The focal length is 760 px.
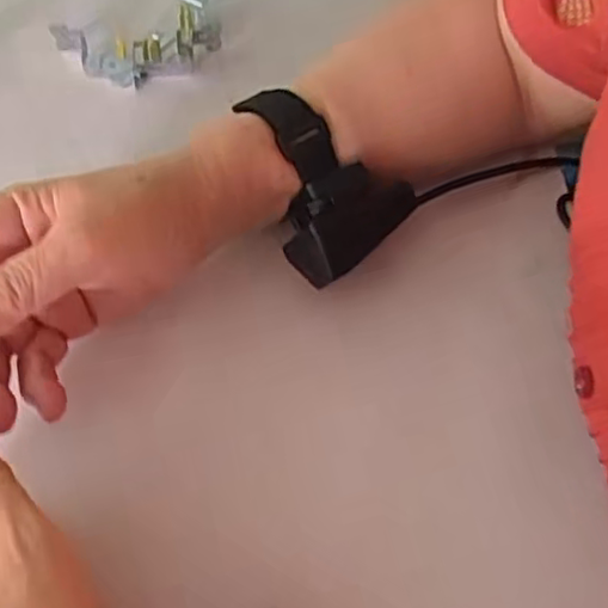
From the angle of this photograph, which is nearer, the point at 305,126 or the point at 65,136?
the point at 305,126

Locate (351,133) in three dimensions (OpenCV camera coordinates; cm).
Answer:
(2.4, -8.7, 38.1)

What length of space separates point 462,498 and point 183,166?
8.18 inches

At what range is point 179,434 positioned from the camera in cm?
36.9

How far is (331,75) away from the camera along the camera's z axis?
0.396 metres

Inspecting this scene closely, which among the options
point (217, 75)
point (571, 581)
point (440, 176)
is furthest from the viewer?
point (217, 75)

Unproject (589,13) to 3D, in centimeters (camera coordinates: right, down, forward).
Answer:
(13.2, -13.4, 35.1)

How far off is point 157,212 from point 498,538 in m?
0.220

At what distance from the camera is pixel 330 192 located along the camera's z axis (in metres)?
0.373

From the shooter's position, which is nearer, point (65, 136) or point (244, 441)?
point (244, 441)

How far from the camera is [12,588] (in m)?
0.248

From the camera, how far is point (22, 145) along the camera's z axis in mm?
450

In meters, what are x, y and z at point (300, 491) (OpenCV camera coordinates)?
(-0.002, 0.090, 0.368)

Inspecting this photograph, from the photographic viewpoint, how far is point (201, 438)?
37.0 centimetres

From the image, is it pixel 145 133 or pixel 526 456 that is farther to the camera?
pixel 145 133

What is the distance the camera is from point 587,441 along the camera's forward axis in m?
0.386

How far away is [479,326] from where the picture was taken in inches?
16.09

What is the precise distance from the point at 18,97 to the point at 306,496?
0.981 feet

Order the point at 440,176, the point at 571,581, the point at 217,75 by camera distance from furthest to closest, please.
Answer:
1. the point at 217,75
2. the point at 440,176
3. the point at 571,581

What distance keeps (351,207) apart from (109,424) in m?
0.159

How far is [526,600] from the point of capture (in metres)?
0.354

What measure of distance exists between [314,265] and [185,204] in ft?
0.237

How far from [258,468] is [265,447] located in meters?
0.011
